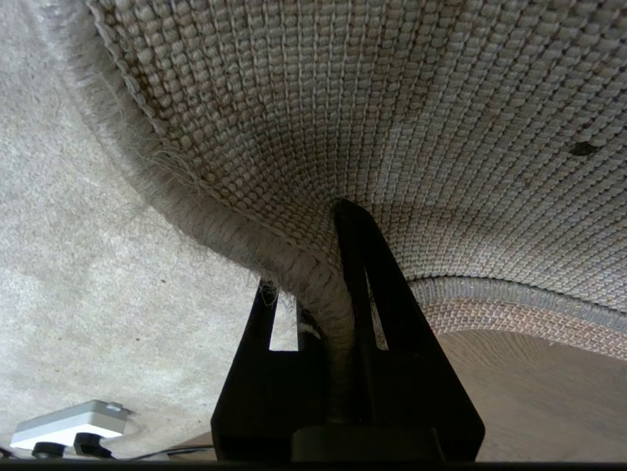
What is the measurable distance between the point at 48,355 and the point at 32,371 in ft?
0.18

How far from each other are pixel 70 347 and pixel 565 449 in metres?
0.74

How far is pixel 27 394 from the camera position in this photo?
18.98 inches

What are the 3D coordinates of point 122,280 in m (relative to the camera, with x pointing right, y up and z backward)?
(-0.140, -0.033, -0.305)

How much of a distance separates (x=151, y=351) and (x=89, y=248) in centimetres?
16.4

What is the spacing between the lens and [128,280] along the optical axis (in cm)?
30.5

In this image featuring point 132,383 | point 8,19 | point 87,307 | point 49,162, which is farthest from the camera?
point 132,383

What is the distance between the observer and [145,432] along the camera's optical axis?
0.62m

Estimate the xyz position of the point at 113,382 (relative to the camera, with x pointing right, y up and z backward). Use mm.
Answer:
(-224, -165, -463)

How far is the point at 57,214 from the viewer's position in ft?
0.81

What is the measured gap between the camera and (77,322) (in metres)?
0.35

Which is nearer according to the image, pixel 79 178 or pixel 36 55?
pixel 36 55

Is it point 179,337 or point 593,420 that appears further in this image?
point 593,420

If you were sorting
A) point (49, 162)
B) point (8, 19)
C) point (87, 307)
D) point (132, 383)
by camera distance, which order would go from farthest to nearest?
point (132, 383), point (87, 307), point (49, 162), point (8, 19)

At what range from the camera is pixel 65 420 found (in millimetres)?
515

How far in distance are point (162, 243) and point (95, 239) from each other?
43 millimetres

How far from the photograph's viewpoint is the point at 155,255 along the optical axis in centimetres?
28.2

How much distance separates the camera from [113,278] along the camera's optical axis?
302 mm

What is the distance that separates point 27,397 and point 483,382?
21.01 inches

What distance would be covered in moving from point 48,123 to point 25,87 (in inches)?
0.76

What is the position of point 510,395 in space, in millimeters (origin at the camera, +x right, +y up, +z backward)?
(229, -186, -506)

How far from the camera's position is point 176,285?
1.025 ft

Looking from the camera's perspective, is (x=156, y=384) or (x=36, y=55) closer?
(x=36, y=55)
